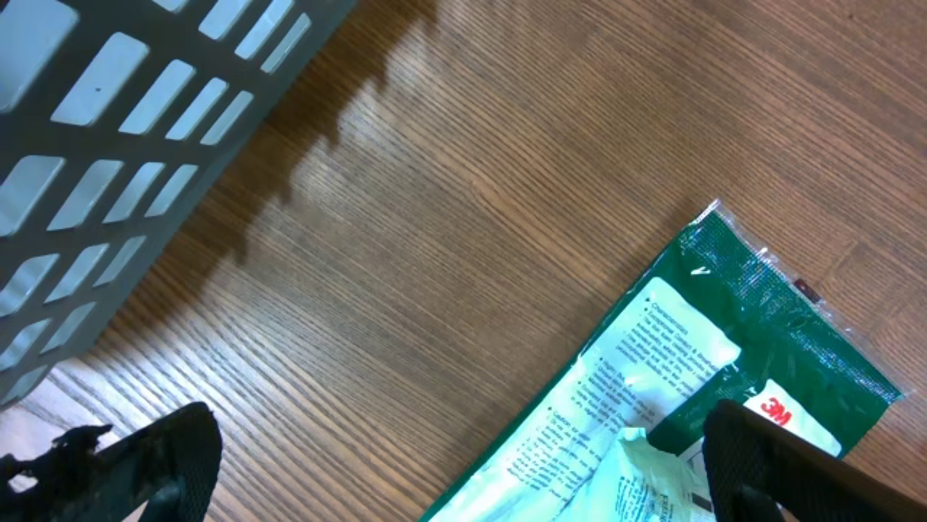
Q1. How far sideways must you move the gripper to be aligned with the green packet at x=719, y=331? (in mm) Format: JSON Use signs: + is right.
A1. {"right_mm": 120}

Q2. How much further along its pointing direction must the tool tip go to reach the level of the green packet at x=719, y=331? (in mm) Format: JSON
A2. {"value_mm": 114}

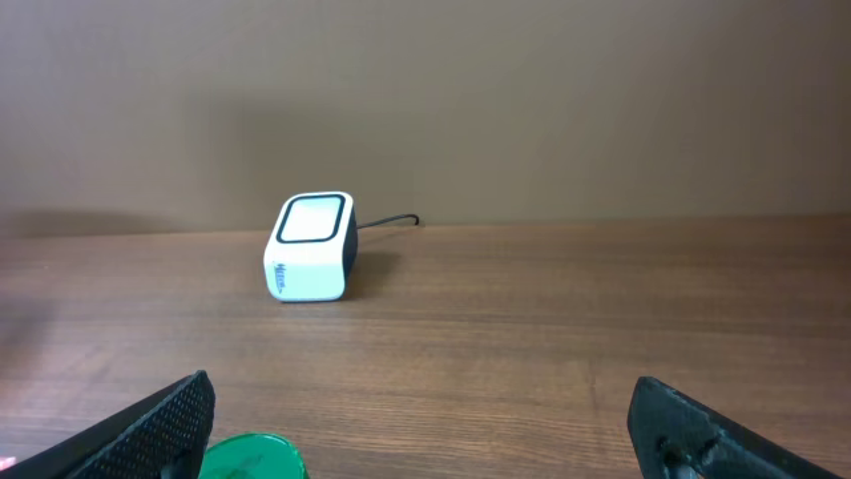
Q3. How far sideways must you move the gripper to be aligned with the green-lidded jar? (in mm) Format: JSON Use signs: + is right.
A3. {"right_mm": -82}

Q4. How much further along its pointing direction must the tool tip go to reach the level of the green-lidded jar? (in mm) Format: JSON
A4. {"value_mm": 73}

